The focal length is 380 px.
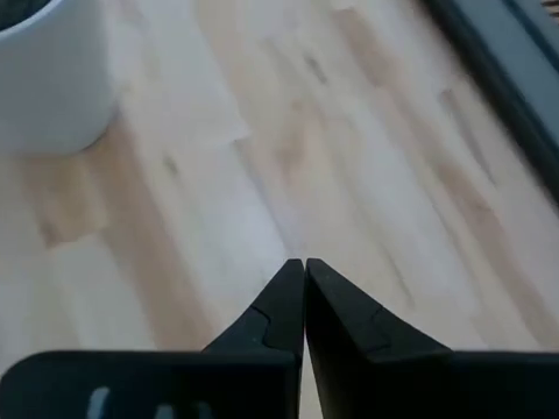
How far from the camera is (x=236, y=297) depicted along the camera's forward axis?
0.889 feet

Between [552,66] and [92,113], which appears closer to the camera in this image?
[92,113]

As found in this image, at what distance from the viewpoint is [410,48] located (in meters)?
0.381

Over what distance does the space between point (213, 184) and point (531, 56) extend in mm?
350

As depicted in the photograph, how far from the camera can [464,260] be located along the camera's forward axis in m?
0.315

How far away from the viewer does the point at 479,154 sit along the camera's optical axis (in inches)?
13.90

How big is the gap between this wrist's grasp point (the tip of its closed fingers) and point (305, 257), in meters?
0.182

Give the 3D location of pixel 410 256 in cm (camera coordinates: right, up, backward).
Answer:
(10.5, -3.8, -30.7)

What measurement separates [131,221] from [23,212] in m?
0.074

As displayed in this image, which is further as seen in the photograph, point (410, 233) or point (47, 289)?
point (410, 233)

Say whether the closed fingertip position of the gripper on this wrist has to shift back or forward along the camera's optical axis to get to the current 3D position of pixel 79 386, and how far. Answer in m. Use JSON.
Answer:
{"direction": "back", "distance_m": 0.076}

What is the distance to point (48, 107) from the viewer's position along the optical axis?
0.702 ft

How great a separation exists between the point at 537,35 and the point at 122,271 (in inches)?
18.28

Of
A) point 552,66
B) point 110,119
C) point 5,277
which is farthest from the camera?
point 552,66

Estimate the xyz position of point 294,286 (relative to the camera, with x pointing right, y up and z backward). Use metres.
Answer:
(0.003, -0.017, -0.084)

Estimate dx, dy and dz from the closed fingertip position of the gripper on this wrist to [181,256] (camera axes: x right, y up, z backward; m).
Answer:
(-0.079, -0.015, -0.163)

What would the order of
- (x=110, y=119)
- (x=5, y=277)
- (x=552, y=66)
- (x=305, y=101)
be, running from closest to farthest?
(x=5, y=277), (x=110, y=119), (x=305, y=101), (x=552, y=66)

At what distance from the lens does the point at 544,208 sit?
346 mm

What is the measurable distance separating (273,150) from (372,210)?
9.5 cm

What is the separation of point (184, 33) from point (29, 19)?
0.197 meters

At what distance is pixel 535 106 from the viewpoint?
0.366 m

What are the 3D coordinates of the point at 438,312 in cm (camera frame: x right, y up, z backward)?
(12.3, -8.0, -29.6)

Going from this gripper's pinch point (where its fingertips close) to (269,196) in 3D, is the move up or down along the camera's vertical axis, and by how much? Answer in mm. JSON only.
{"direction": "up", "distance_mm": 29}

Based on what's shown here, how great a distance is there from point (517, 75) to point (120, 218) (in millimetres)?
390

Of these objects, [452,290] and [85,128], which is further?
[452,290]

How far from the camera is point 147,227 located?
274 millimetres

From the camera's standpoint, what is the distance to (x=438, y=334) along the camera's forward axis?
11.41 inches
